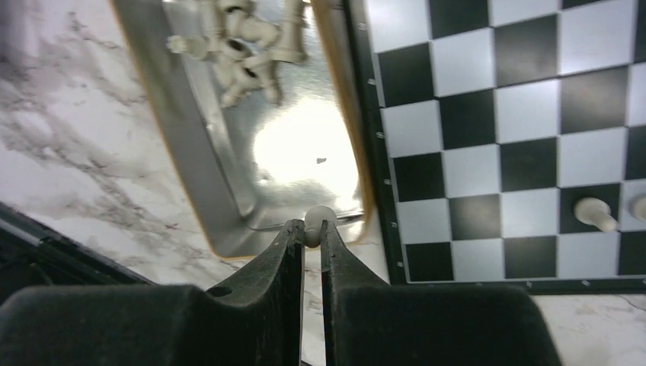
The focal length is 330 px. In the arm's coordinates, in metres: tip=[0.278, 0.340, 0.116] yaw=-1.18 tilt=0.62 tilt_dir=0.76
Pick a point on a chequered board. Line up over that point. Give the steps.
Chequered board: pixel (510, 76)
Spot straight below the gripper: (350, 173)
Gap right in the image ≈ 0.091 m
Gap up in the image ≈ 0.065 m
Image right, in the arm's axes = (cos(yaw), sin(yaw)) = (cos(-1.18), sin(-1.18)) = (0.381, -0.925)
Image up, in the arm's axes = (-sin(yaw), cos(yaw)) = (0.925, 0.381)
Move = gap right · image right + gap up · image up = 0.091 · (0.381, -0.925) + 0.065 · (0.925, 0.381) = (0.095, -0.059) m
Target = tip + move = (0.278, 0.340) + (0.095, -0.059) = (0.373, 0.281) m
Length of the move = √(0.095² + (-0.059)²) = 0.112 m
Lined up already (within 0.02 m)? 0.112 ≥ 0.02, so no
